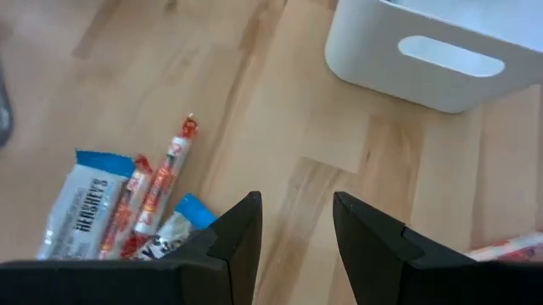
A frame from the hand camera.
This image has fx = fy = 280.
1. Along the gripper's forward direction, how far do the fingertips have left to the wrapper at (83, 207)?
Roughly 40 mm ahead of the tips.
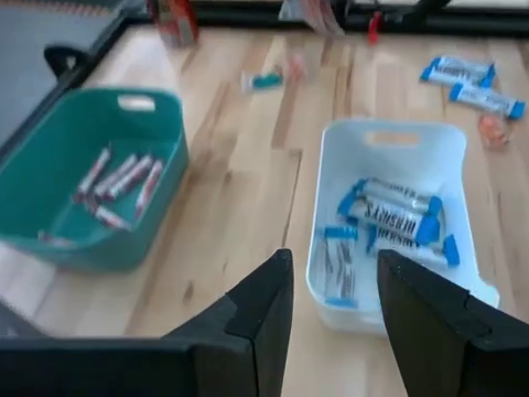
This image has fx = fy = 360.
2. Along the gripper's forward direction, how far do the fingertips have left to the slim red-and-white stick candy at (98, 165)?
Roughly 318 mm ahead of the tips.
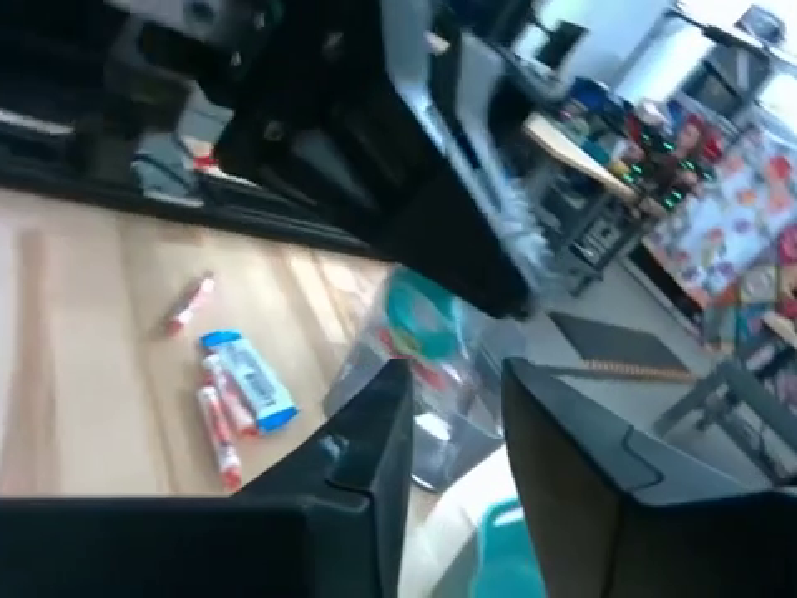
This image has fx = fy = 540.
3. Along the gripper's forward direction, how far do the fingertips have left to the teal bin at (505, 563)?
Roughly 203 mm ahead of the tips.
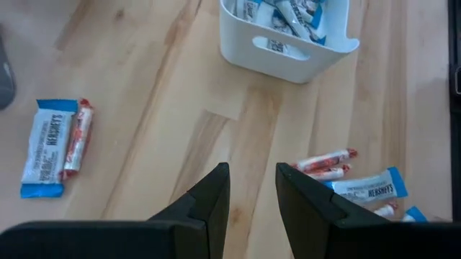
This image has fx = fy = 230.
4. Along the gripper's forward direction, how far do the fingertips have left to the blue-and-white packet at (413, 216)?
Roughly 112 mm ahead of the tips.
